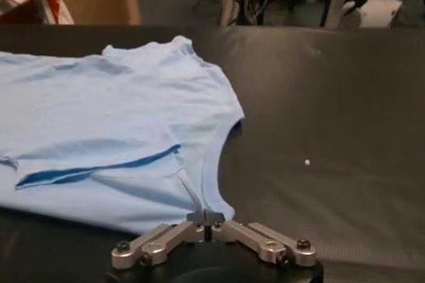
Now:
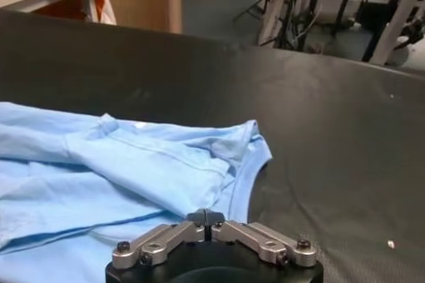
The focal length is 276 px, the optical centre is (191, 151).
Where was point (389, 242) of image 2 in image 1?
[311, 161]
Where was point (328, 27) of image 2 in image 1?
[286, 3]
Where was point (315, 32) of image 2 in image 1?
[273, 8]
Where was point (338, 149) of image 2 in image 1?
[274, 99]
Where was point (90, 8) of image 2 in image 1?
[45, 13]
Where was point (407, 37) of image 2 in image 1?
[353, 2]
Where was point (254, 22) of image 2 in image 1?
[214, 7]
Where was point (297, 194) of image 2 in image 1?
[239, 138]
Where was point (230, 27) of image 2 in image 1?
[191, 14]
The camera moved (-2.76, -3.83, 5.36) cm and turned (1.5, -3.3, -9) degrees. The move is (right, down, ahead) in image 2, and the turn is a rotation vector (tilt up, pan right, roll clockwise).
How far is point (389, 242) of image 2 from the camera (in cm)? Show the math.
Same point in image 1: (311, 161)
Lens distortion: small
With the camera's turn undone = (311, 161) rotated by (-1.5, 3.3, 9) degrees = (327, 189)
Parallax in x = 327 - 389 = -62 px
Pixels from centre = 327 - 191 = 136 px
Depth = (focal length * move right - pixels from centre * move ahead) / parallax = (276 * (-2.76) - 136 * 5.36) / (-62) = (-761.76 - 728.96) / (-62) = -1490.72 / (-62) = 24.0 cm
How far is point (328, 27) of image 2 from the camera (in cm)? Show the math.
Same point in image 1: (286, 3)
Lens distortion: small
With the camera's turn undone = (286, 3) rotated by (-1.5, 3.3, 9) degrees = (325, 27)
Parallax in x = 325 - 328 = -3 px, too small to triangulate
Estimated depth ≈ 313.1 cm
